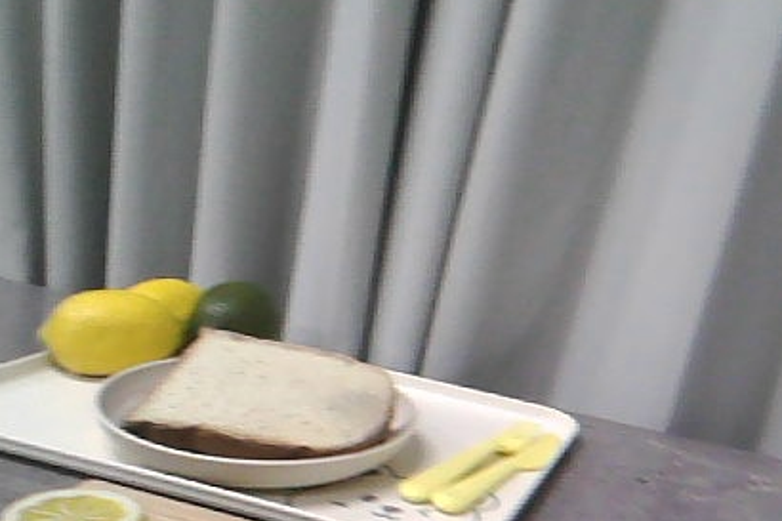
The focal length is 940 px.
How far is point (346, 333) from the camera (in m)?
0.815
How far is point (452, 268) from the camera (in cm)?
77.9
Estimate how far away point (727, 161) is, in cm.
71.0
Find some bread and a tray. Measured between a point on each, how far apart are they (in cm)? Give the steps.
Bread: pixel (239, 395), depth ≈ 55.9 cm
Tray: pixel (23, 407), depth ≈ 60.4 cm
Difference across the image ≈ 15.1 cm
Depth difference = 60.4 - 55.9 = 4.5 cm
Distance = √(difference across the image² + depth difference²) = √(15.1² + 4.5²) = 15.8 cm
